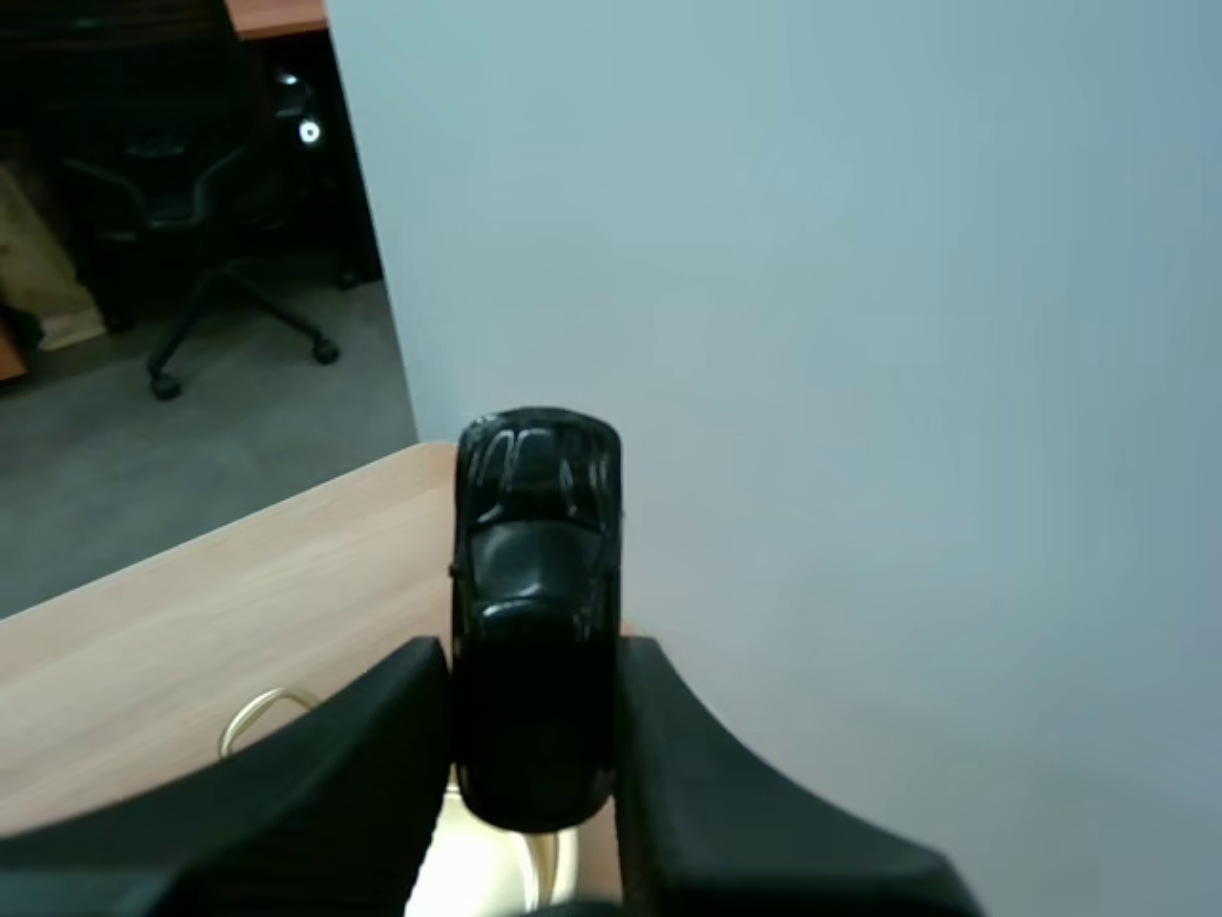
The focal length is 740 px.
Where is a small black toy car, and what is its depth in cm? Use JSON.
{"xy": [535, 614], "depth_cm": 10.6}
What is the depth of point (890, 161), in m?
0.214
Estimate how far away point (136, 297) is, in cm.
216.7
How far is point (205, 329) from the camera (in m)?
2.184
